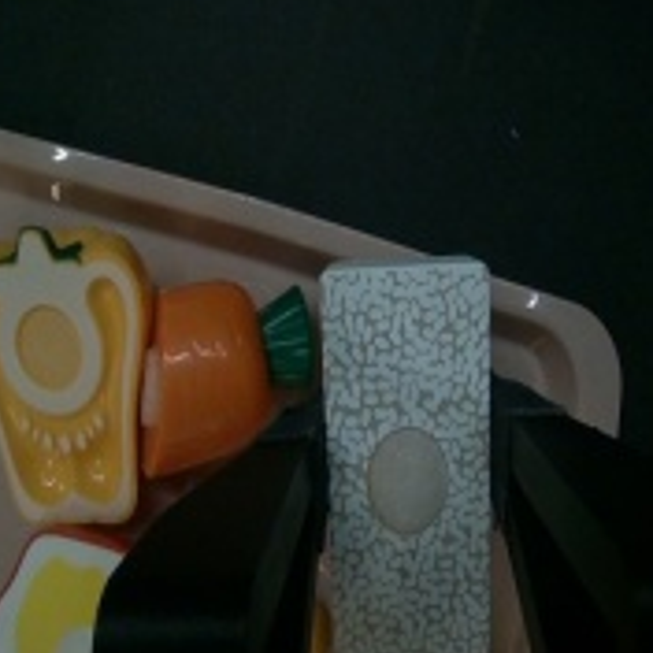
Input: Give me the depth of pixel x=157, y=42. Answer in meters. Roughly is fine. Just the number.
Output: 0.18
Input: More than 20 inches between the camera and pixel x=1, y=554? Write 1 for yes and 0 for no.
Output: 0
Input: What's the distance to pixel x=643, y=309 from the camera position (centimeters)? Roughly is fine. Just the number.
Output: 16
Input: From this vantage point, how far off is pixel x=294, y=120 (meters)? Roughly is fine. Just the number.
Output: 0.17
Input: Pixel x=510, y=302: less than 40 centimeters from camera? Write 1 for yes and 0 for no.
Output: 1
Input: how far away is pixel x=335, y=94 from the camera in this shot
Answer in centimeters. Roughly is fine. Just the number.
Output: 17
